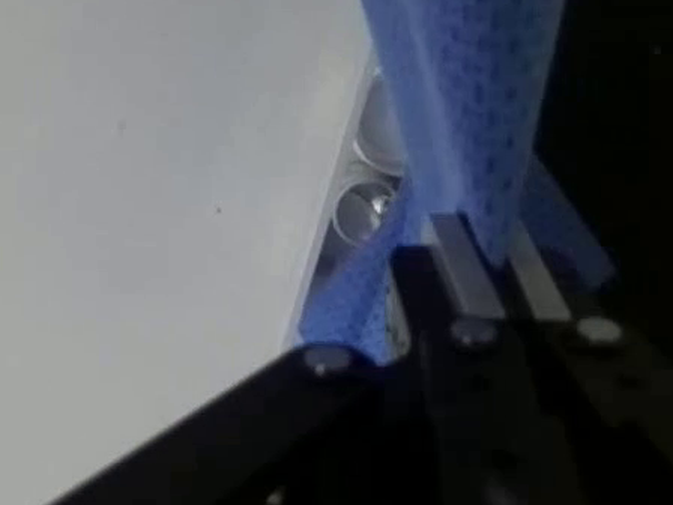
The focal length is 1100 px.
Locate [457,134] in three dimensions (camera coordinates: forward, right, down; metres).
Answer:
(0.159, 0.017, -0.017)

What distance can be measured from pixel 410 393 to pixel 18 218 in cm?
18.2

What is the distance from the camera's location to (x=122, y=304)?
11.67 inches

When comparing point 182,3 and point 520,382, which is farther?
point 182,3

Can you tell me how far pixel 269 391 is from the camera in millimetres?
117

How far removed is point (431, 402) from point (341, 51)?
19.3 cm

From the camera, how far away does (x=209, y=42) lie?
284 mm

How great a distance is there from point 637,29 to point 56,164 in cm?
15.1

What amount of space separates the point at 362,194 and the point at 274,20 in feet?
0.18

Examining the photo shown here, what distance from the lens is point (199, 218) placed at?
296 millimetres

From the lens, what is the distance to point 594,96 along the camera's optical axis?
0.912 feet

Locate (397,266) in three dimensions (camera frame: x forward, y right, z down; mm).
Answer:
(163, 9, 2)

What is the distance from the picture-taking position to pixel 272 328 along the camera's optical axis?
0.31 meters

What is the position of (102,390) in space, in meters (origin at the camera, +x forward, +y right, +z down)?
(0.301, -0.064, 0.037)

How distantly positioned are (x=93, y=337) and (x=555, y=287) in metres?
0.18

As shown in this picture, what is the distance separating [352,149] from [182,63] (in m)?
0.05

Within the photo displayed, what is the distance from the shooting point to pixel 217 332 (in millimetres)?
306

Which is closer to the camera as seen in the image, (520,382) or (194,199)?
(520,382)

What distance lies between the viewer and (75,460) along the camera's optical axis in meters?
0.30

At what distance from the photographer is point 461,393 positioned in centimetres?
11.7
